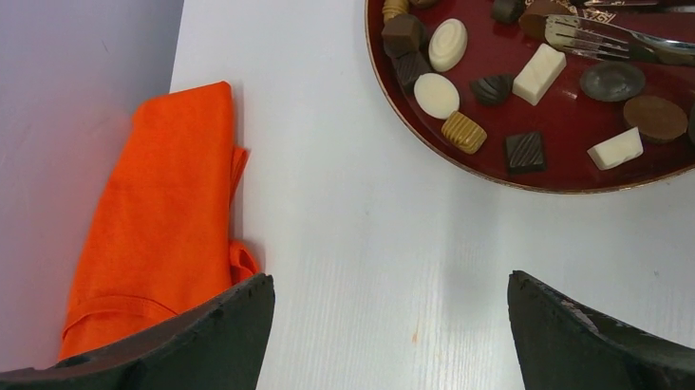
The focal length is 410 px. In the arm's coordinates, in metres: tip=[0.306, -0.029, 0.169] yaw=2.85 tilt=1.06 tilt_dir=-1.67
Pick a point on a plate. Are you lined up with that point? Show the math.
Plate: at (576, 120)
Spot straight below the gripper: (463, 284)
Gap right in the picture: about 0.083 m
Gap up in the picture: about 0.109 m
Picture right, in the arm's axes = (cos(yaw), sin(yaw)) = (cos(2.85), sin(2.85)) = (-0.958, 0.287)
Picture up, in the arm's axes = (-sin(yaw), cos(yaw)) = (-0.287, -0.958)
Move = gap right * picture right + gap up * picture up = 0.083 * (-0.958, 0.287) + 0.109 * (-0.287, -0.958) = (-0.111, -0.081) m
Target = tip + move = (0.306, -0.029) + (-0.111, -0.081) = (0.195, -0.110) m
Length of the move = sqrt((-0.111)^2 + (-0.081)^2) = 0.137 m
Lined up (within 0.02 m)? 0.137 >= 0.02, so no
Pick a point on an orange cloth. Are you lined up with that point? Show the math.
Orange cloth: at (162, 261)
Spot straight below the gripper: (463, 284)
Gap right in the picture: about -0.263 m
Gap up in the picture: about 0.023 m
Picture right, in the arm's axes = (cos(yaw), sin(yaw)) = (cos(2.85), sin(2.85)) = (-0.958, 0.287)
Picture up, in the arm's axes = (-sin(yaw), cos(yaw)) = (-0.287, -0.958)
Move = gap right * picture right + gap up * picture up = -0.263 * (-0.958, 0.287) + 0.023 * (-0.287, -0.958) = (0.245, -0.098) m
Target = tip + move = (0.306, -0.029) + (0.245, -0.098) = (0.551, -0.127) m
Length of the move = sqrt(0.245^2 + (-0.098)^2) = 0.264 m
Lined up (within 0.02 m)? 0.264 >= 0.02, so no
